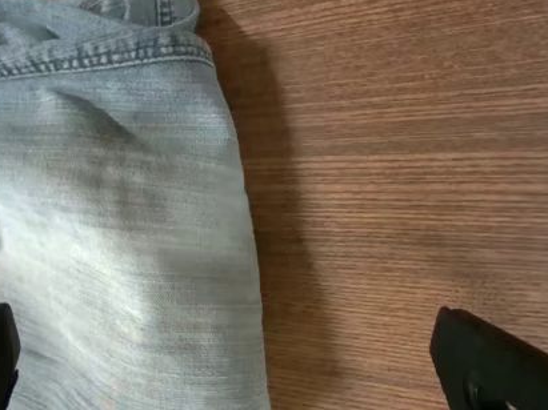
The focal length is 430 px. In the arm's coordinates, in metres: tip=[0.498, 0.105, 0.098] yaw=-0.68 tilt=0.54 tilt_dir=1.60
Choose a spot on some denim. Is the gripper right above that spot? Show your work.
Denim: pixel (27, 163)
Spot straight below the gripper: (321, 240)
Gap right in the image: about -0.107 m
Gap up in the image: about 0.034 m
Image right, in the arm's axes = (cos(yaw), sin(yaw)) = (cos(-0.68), sin(-0.68)) = (0.778, -0.629)
Image up, in the arm's axes = (-sin(yaw), cos(yaw)) = (0.629, 0.778)
Move = gap right * image right + gap up * image up = -0.107 * (0.778, -0.629) + 0.034 * (0.629, 0.778) = (-0.062, 0.094) m
New position = tip + move = (0.498, 0.105) + (-0.062, 0.094) = (0.436, 0.199) m
Distance to move = sqrt((-0.062)^2 + 0.094^2) = 0.113 m
Lined up (within 0.02 m)? 0.113 >= 0.02, so no
